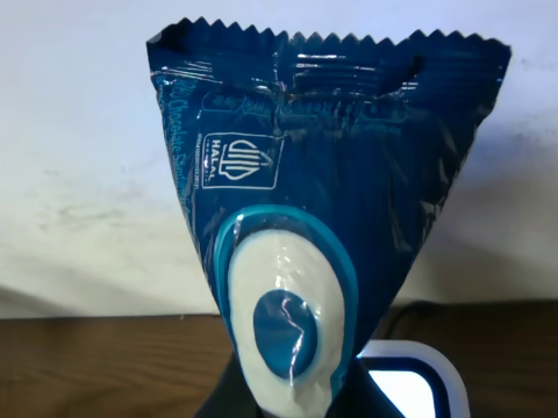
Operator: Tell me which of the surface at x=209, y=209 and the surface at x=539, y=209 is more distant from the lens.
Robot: the surface at x=539, y=209
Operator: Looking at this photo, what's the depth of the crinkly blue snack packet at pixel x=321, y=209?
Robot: about 0.065 m
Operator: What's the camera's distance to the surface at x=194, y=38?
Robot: about 0.078 m
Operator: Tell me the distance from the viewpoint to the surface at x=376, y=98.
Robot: about 0.072 m
